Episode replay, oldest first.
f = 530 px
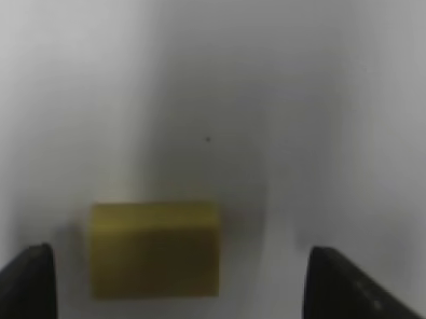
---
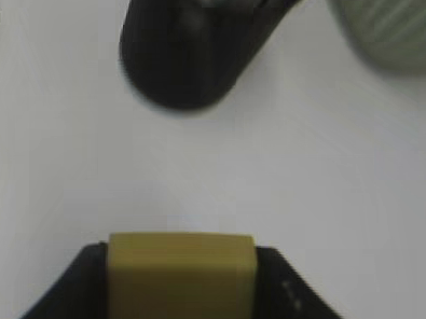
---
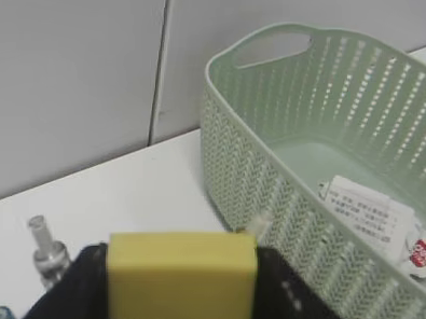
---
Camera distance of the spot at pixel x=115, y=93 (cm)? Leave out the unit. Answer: 33.7
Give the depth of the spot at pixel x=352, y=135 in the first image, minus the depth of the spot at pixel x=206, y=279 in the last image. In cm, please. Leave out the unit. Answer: 2.4
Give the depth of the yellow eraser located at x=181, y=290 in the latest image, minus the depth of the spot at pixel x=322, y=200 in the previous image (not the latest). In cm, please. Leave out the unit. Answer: -22.6
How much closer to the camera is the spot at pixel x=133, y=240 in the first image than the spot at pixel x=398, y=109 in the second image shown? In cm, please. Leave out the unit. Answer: 25.1
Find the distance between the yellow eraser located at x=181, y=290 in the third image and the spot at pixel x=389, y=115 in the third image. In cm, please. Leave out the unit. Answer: 30.6
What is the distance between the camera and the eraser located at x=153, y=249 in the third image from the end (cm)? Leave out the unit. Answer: 12.5
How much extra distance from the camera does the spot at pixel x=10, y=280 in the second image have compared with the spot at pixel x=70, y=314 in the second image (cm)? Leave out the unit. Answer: 17.4
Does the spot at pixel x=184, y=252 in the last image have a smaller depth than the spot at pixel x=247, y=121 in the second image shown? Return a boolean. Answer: True
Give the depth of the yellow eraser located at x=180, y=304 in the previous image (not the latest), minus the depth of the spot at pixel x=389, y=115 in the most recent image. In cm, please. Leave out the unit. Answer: -27.2
